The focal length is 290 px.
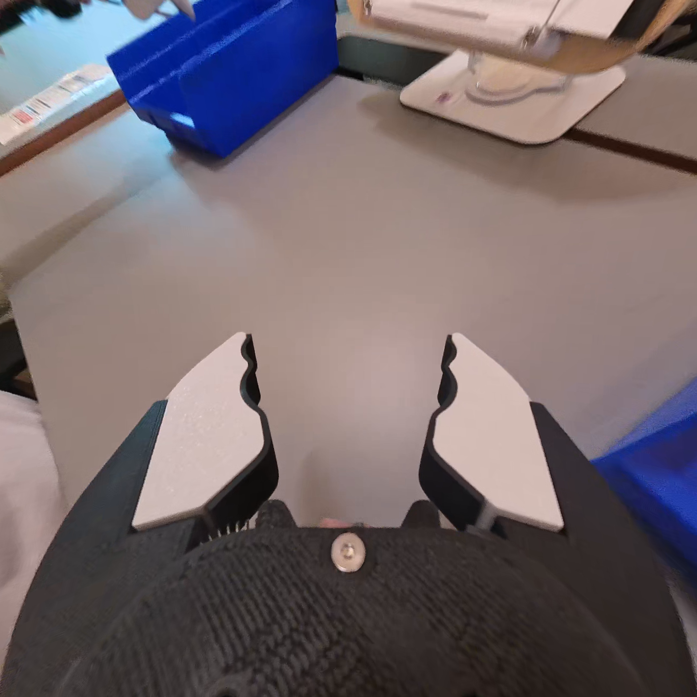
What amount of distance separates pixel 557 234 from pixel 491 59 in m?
0.319

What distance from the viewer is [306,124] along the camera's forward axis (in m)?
0.430

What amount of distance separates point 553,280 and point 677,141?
0.210m

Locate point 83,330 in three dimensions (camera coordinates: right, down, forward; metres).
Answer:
(-0.292, -0.020, 0.322)

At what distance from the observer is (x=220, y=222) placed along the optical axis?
1.197 ft

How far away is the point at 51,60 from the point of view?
795mm

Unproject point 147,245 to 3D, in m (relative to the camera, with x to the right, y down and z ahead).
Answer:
(-0.255, -0.131, 0.371)

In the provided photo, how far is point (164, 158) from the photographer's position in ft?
1.527

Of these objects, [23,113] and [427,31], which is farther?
[23,113]

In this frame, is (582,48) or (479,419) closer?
(479,419)

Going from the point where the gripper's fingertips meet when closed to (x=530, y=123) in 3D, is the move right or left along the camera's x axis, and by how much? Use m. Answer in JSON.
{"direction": "right", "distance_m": 0.204}

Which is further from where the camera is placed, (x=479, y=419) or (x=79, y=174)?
(x=79, y=174)

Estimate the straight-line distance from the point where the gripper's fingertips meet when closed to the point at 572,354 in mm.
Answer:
177

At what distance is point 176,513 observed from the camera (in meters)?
0.059

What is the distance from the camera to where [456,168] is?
12.86 inches

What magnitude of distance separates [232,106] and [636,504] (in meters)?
0.567

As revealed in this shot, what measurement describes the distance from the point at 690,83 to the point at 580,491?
1.681ft

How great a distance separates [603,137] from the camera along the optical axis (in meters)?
0.305

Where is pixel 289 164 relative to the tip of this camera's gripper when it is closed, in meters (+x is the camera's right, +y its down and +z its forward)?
(-0.079, -0.241, 0.249)

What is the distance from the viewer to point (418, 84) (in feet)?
1.350

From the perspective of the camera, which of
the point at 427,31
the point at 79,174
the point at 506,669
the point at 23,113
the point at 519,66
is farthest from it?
the point at 23,113

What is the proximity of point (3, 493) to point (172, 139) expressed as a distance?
532 mm

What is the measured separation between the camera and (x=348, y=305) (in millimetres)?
271

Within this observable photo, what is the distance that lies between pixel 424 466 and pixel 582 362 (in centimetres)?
19.9

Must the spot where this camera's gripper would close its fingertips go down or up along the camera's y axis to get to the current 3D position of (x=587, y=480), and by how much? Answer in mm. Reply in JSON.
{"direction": "down", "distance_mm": 37}

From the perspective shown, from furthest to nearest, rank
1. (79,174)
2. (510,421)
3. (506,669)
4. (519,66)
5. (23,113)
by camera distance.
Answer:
(23,113) > (79,174) > (519,66) > (510,421) > (506,669)

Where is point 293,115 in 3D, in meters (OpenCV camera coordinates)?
(-0.084, -0.356, 0.447)
